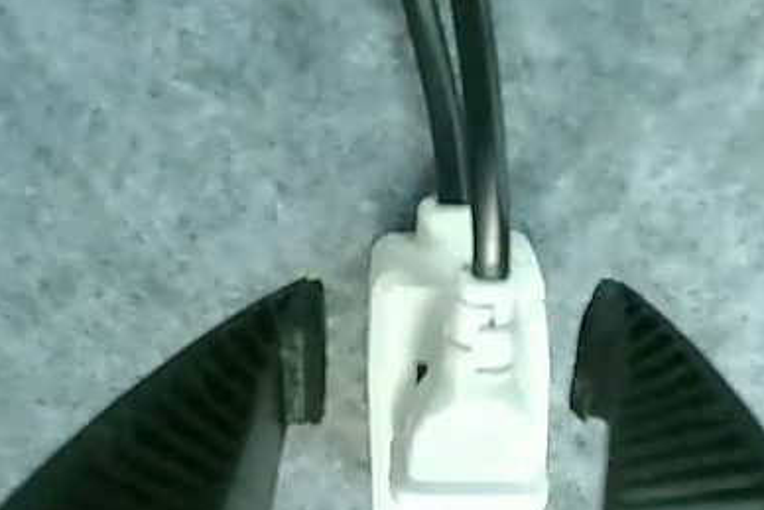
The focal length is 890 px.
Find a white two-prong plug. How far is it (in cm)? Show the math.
Pixel: (457, 339)
Edge pixels: (369, 378), (548, 378)
Apparent span = 548 - 369 = 179 px
True span ~ 2.8 cm
Distance from the camera = focal length * true span / apparent span = 890 * 2.8 / 179 = 13.9 cm
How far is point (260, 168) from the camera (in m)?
0.144
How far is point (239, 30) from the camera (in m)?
0.136
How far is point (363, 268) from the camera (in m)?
0.151
